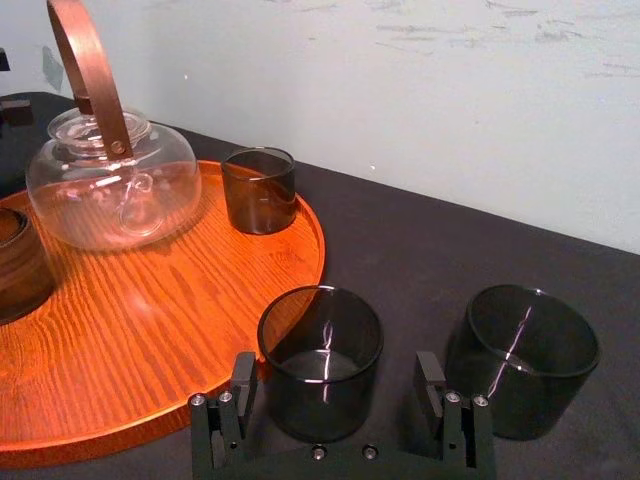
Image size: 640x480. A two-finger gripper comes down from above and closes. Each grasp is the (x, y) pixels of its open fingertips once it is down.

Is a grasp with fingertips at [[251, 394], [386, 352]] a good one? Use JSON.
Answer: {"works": true}

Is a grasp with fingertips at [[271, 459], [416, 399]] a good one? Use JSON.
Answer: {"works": false, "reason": "slips"}

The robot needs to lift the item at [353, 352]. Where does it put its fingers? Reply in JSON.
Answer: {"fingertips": [[240, 361], [396, 365]]}

